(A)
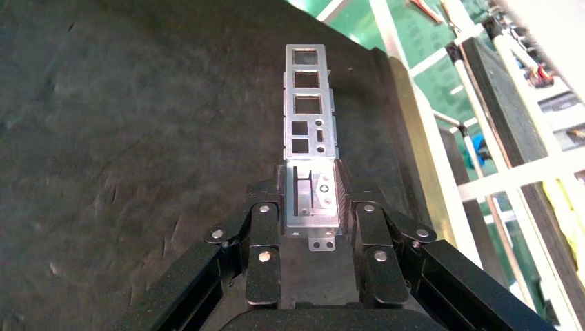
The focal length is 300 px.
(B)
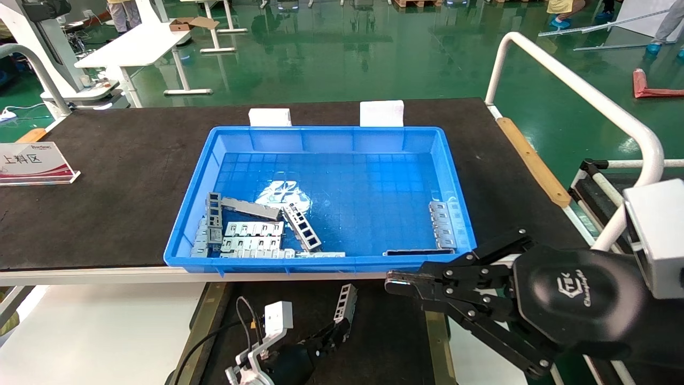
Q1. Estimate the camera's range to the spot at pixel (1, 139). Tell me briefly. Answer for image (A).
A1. Close to 12.3 cm.

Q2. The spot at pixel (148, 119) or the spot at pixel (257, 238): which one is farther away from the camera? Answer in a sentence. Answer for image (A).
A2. The spot at pixel (148, 119) is further away.

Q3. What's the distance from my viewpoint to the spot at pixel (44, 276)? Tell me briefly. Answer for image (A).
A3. Roughly 11.5 cm from the viewpoint.

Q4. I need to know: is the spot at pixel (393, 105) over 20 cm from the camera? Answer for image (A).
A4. Yep

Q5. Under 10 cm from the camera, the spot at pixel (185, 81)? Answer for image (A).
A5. Nope

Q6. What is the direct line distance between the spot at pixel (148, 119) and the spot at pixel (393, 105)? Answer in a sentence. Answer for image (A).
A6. They're about 27.4 cm apart.

